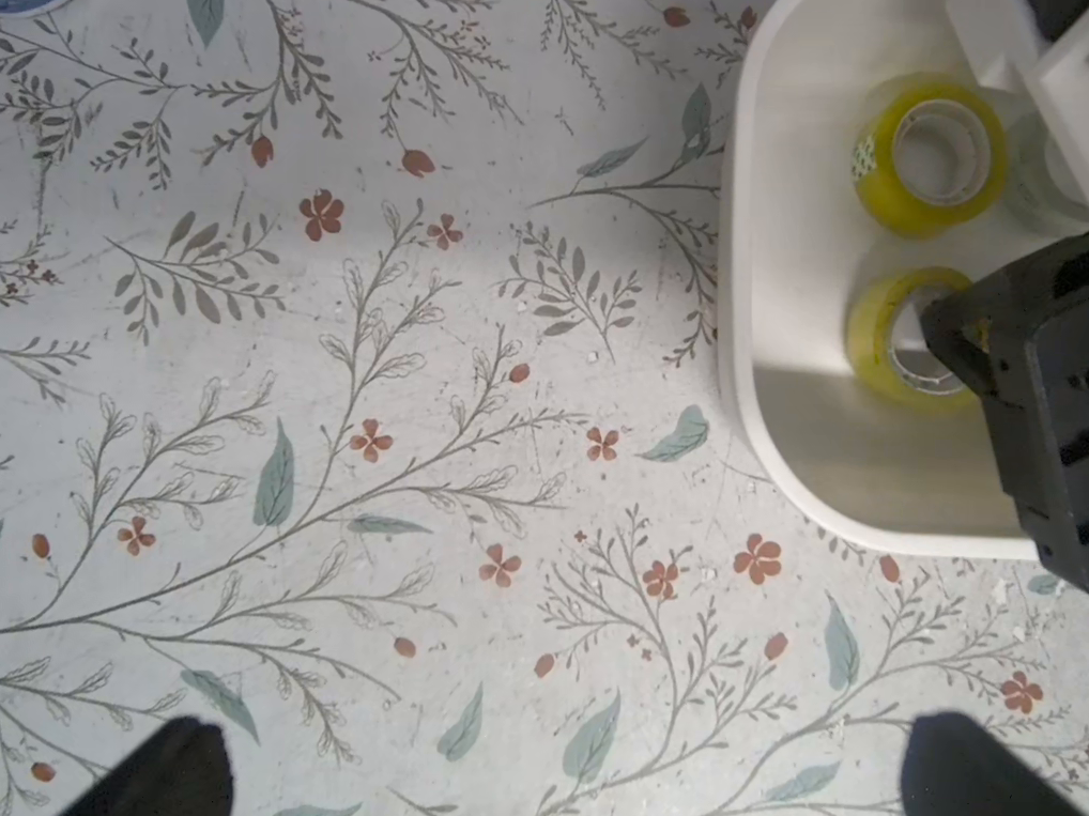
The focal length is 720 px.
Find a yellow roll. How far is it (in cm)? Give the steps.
Location: (939, 134)
Edges: (875, 119), (992, 203)
Size in the image = √((992 − 875)² + (203 − 119)²) = 144 px
Actual size ≈ 4.9 cm
Distance from the camera = focal length × actual size ÷ size in the image = 720 × 4.9 ÷ 144 = 24.5 cm
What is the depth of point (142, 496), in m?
0.256
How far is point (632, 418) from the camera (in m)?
0.263
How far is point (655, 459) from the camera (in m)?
0.262
